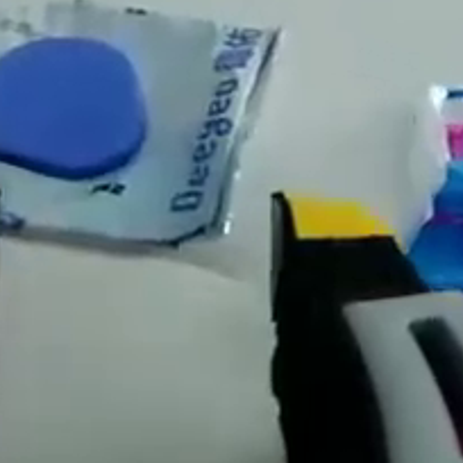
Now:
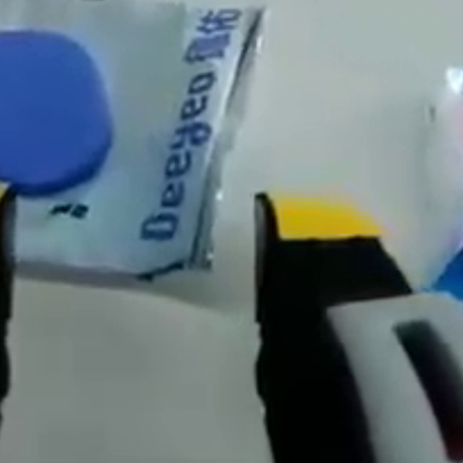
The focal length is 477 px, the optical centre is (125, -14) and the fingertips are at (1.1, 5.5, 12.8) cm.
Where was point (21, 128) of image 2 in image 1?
[64, 121]
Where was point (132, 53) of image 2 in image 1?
[167, 60]
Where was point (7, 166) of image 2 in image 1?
[50, 154]
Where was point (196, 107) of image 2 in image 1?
[221, 106]
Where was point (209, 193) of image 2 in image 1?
[230, 173]
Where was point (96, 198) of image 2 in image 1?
[132, 179]
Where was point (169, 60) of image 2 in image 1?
[199, 67]
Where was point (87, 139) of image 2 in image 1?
[124, 131]
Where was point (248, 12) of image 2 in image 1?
[267, 32]
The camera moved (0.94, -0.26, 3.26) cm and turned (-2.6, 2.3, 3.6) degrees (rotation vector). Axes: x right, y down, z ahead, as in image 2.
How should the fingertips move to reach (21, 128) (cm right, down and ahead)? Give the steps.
Match in image 1: (64, 121)
Lens distortion: too large to triangulate
Depth ≈ 17.7 cm
Right of the camera ≈ -4.1 cm
Down from the camera ≈ 5.5 cm
From the fingertips = (right, down, depth) - fingertips = (-4.1, 5.5, 17.7) - (1.1, 5.5, 12.8) = (-5.2, 0.0, 4.9) cm
Is that point where the fingertips would close? no
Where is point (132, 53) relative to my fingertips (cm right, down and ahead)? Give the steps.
Match in image 1: (167, 60)
Lens distortion: small
Without the rotation = (167, 60) rotated by (2.6, -2.3, -3.6) degrees = (151, 36)
Parallax in x = 151 - 132 = 19 px
Pixels from centre = 151 - 125 = 26 px
Depth = (focal length · move right - pixels from centre · move ahead) / parallax = (477 · 0.94 - 26 · 3.26) / 19 = (448.38 - 84.76) / 19 = 363.62 / 19 = 19.1 cm
Right of the camera = (x - centre x) · depth / focal length = (132 - 125) · 19.1 / 477 = 0.3 cm
Down from the camera = (y - centre y) · depth / focal length = (53 - (-14)) · 19.1 / 477 = 2.7 cm
From the fingertips = (right, down, depth) - fingertips = (0.3, 2.7, 19.1) - (1.1, 5.5, 12.8) = (-0.8, -2.8, 6.3) cm
Is that point where the fingertips would close? no
